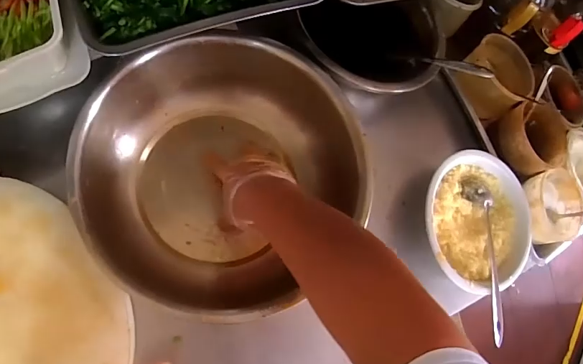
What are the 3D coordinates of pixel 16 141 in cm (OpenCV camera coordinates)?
(-48.0, -8.9, 67.5)

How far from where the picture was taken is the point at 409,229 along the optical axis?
785mm

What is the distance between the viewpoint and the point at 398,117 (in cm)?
79.1

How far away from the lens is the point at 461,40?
32.71 inches

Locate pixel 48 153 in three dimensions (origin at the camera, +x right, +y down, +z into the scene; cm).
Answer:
(-42.8, -6.3, 70.3)

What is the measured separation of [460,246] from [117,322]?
0.554 meters

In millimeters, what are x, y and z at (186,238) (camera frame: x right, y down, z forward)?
(-158, 85, 648)

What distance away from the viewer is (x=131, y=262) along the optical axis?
0.565 meters

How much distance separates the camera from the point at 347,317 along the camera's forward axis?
35.7 cm

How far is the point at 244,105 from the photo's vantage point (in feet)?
2.077

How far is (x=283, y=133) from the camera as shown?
642 mm

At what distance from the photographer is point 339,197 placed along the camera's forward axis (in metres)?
0.622

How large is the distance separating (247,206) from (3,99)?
313 millimetres

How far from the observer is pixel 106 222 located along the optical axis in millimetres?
560
